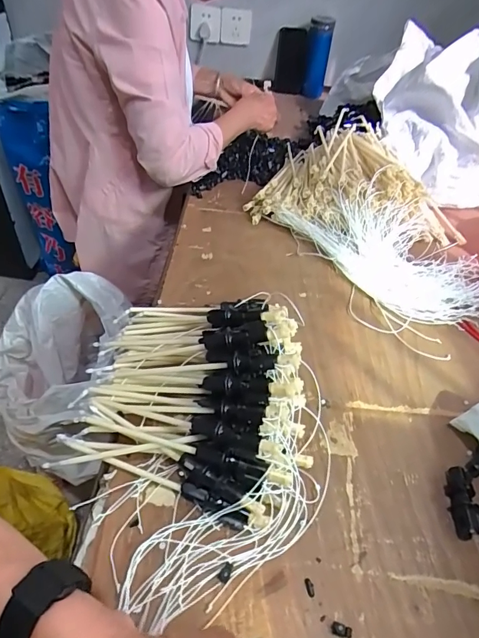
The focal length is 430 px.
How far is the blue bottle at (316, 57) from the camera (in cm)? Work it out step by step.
Endpoints: (324, 16), (308, 98)
True size ≈ 24.3 cm
Apparent size = √((324 − 308)² + (98 − 16)²) = 84 px
Depth = focal length × true size / apparent size = 430 × 24.3 / 84 = 124.4 cm
